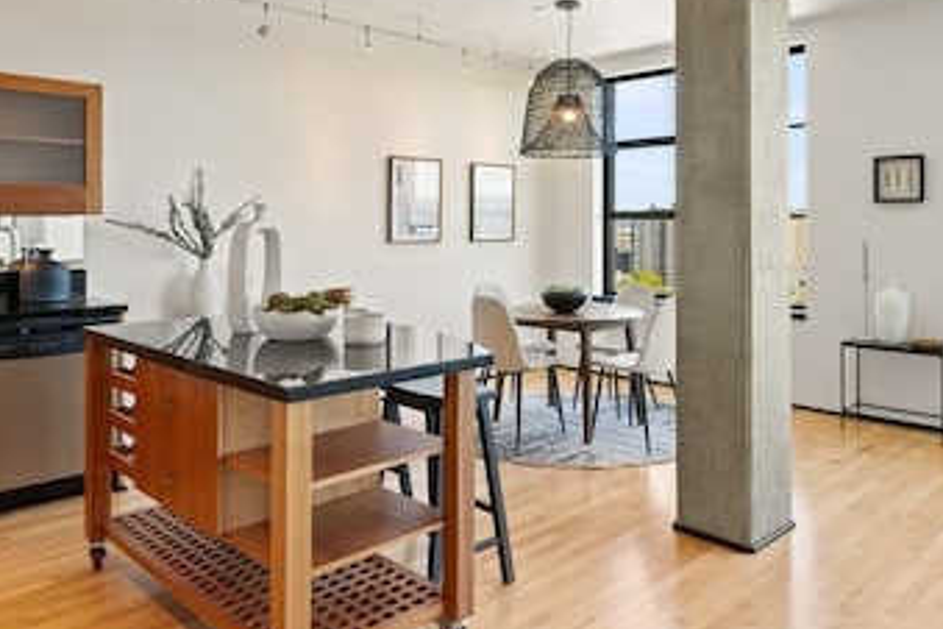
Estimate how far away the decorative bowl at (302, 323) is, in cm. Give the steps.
Edges: (254, 320), (339, 322)
Actual span ≈ 28.5 cm
Span in the image = √((339 − 254)² + (322 − 320)²) = 85 px
Focal length ≈ 810 px
Depth = focal length × actual span ÷ span in the image = 810 × 28.5 ÷ 85 = 271.6 cm
